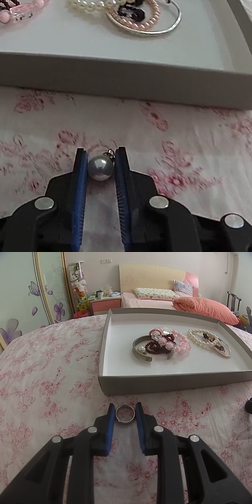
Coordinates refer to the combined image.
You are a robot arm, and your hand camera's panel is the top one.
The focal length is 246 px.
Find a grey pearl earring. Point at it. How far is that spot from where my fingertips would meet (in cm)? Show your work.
Where the fingertips would meet: at (103, 162), depth ≈ 12.9 cm
Grey pearl earring: at (101, 167), depth ≈ 11.7 cm
Ahead = object depth - fingertip depth = 11.7 - 12.9 = -1.2 cm
Right of the fingertips ≈ -0.1 cm
Down from the fingertips ≈ -0.1 cm
Total distance = sqrt(ahead^2 + right^2 + down^2) = sqrt((-1.2)^2 + (-0.1)^2 + (-0.1)^2) = 1.2 cm
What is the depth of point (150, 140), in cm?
13.8
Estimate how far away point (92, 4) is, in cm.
20.9
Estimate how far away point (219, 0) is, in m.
0.216
